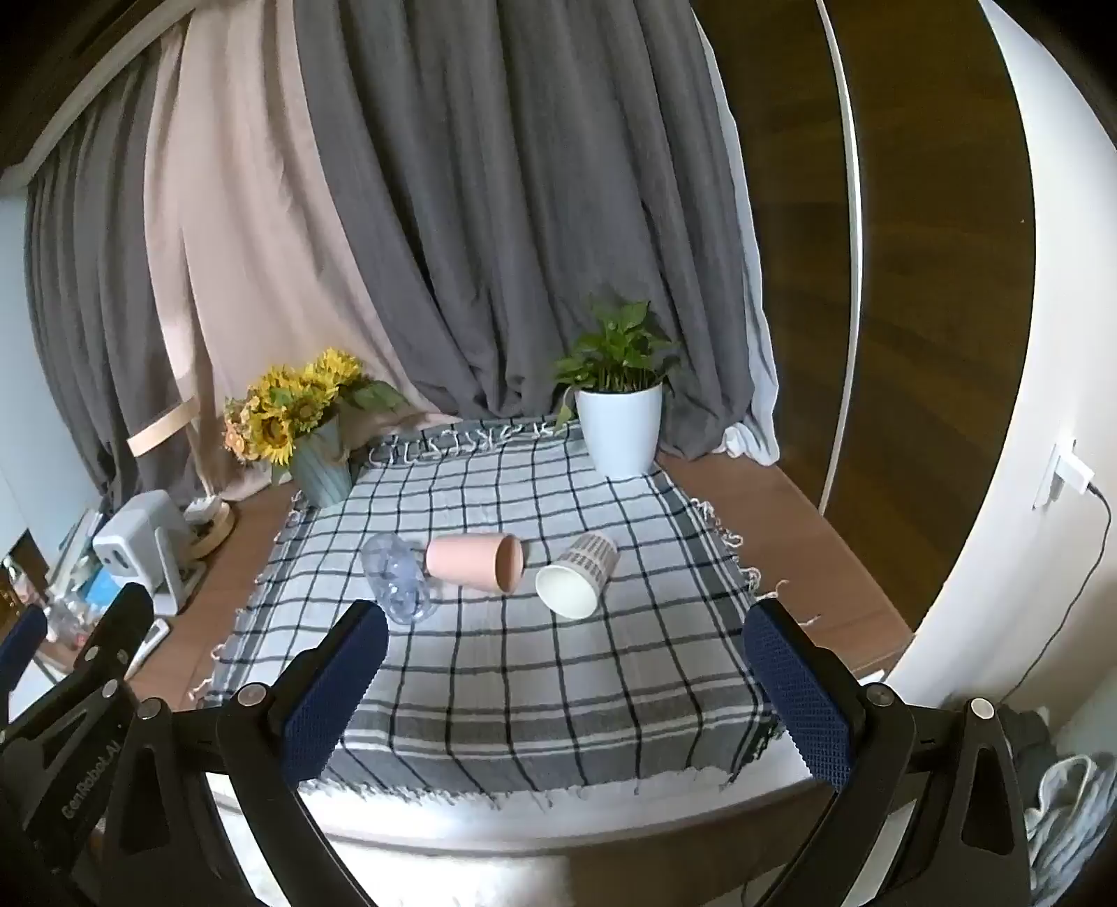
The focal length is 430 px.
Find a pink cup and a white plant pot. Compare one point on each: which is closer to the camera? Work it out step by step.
Pink cup: at (486, 561), depth ≈ 48.0 cm
White plant pot: at (618, 423), depth ≈ 64.4 cm
Comparison: 48.0 < 64.4
Answer: pink cup
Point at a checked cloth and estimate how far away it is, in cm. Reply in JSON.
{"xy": [498, 694], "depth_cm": 39.2}
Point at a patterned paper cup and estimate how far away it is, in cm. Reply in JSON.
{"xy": [572, 584], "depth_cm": 45.2}
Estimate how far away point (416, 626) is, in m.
0.48
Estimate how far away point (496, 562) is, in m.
0.51
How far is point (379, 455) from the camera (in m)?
0.83
